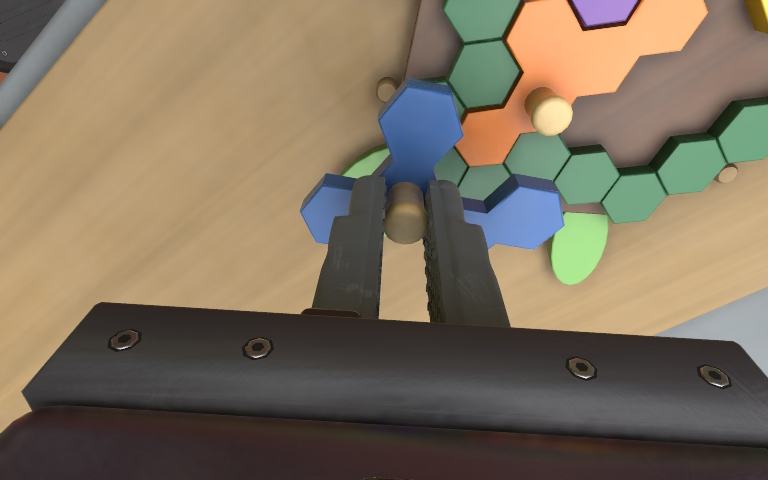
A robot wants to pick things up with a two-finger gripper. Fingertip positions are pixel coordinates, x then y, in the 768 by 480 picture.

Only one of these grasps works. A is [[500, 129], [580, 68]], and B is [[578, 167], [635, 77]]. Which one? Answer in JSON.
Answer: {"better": "A", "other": "misses"}

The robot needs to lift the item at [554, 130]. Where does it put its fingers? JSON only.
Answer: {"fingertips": [[503, 133], [581, 70]]}

